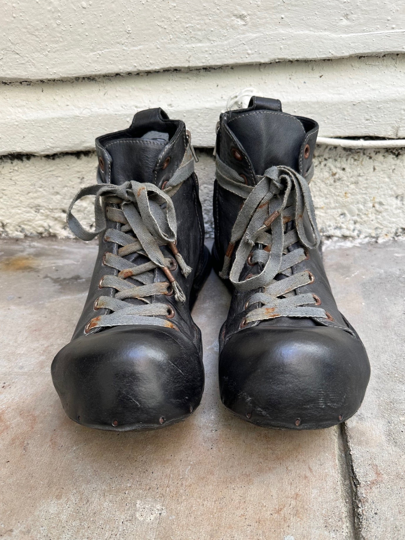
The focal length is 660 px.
Compare the depth of the boot collar at column 142, row 149 and the black rubber toe cap at column 293, row 376; which is closer to the camera? Of the two, the boot collar at column 142, row 149 and the black rubber toe cap at column 293, row 376, the one nearest the camera is the black rubber toe cap.
Is the boot collar at column 142, row 149's width under 20 centimeters? yes
Let me check the distance from the black rubber toe cap at column 293, row 376 to the boot collar at column 142, row 149. Report lengths in centimetres. Measured in 3D, the distance from the black rubber toe cap at column 293, row 376 to the boot collar at column 142, row 149 is 25.8 centimeters.
